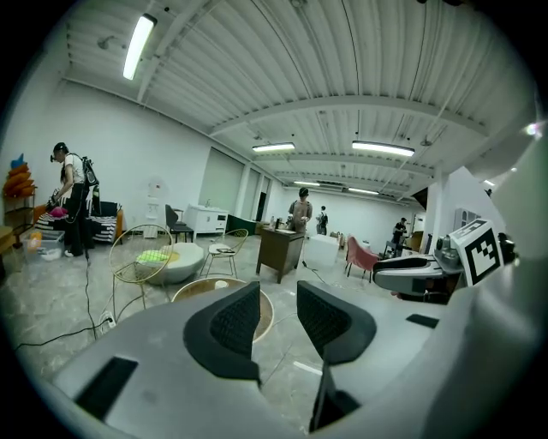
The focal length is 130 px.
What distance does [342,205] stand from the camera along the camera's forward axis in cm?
525.0

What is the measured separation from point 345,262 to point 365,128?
10.772 ft

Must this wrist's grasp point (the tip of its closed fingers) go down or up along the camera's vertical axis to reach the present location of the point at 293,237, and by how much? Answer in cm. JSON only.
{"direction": "down", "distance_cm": 19.3}

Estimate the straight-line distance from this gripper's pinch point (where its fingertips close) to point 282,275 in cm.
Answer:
183.5

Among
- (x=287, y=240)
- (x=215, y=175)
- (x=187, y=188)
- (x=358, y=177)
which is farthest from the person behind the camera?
(x=358, y=177)

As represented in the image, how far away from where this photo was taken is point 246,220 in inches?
159.54

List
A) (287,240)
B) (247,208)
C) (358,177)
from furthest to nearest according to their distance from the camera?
(247,208) → (358,177) → (287,240)

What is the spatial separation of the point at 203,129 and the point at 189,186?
1.462 meters

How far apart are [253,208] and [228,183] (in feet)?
5.242

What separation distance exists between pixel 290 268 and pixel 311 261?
1.157 metres

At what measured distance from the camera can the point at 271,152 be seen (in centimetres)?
383.9

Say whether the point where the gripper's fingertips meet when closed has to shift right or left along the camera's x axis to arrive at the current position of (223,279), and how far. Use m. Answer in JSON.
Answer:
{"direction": "left", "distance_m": 0.411}

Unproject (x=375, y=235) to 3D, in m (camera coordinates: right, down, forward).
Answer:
(4.208, 0.655, 4.682)

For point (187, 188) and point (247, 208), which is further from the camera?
point (247, 208)

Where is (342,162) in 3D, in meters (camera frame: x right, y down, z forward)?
(1.720, -1.499, 3.003)

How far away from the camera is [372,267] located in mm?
2167

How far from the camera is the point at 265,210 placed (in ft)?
17.174

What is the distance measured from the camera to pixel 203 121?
2.431 meters

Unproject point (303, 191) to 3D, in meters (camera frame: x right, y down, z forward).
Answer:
(0.544, -0.560, 2.497)

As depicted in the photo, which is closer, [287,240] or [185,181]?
[287,240]

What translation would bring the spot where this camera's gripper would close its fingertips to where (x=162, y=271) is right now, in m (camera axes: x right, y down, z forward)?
(-1.130, 0.455, 0.874)

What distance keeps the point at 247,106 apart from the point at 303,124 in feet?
3.665

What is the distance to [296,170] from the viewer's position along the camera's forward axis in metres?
4.871

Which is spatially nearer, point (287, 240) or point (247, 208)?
point (287, 240)

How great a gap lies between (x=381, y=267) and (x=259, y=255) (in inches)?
74.72

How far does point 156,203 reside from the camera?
81.86 inches

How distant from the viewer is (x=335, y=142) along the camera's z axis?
2.520 meters
